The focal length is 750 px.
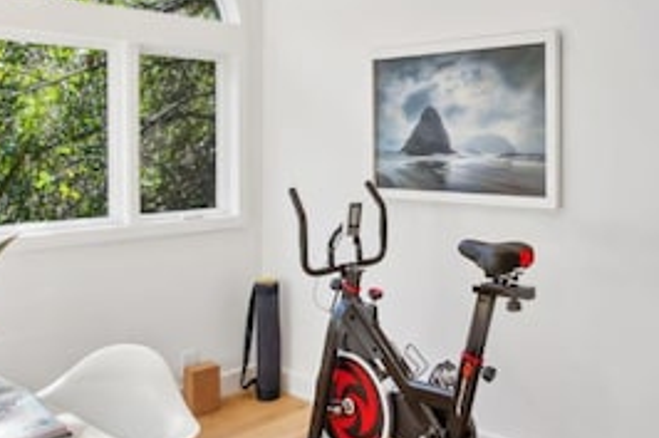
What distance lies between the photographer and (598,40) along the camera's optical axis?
2.70m

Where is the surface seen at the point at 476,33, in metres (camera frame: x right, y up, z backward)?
(0.64, 0.80, -3.10)

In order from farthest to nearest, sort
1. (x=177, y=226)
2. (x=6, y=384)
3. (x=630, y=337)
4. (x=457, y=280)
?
(x=177, y=226) → (x=457, y=280) → (x=630, y=337) → (x=6, y=384)

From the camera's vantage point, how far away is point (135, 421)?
2.13 metres

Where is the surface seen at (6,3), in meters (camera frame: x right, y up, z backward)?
(-1.37, 0.94, -3.29)

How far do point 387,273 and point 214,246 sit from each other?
1.02 m

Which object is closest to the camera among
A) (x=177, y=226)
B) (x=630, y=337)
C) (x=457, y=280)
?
(x=630, y=337)

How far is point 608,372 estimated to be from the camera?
2.80 m

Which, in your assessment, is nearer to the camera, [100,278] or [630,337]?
[630,337]

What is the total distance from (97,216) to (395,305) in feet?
4.96

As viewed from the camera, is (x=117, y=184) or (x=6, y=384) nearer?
(x=6, y=384)

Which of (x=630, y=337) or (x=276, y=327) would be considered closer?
(x=630, y=337)

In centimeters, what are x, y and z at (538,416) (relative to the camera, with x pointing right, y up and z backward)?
(85, -79, -304)

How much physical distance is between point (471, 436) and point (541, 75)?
1.38 meters

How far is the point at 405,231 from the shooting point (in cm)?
349

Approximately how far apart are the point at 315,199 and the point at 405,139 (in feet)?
2.32

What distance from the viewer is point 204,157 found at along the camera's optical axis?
418 centimetres

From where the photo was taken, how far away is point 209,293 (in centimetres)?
408

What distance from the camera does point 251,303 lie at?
412 centimetres

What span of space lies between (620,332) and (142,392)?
1689 mm

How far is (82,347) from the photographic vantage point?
3627mm

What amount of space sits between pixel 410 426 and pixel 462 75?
1.45 m

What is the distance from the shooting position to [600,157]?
2731mm
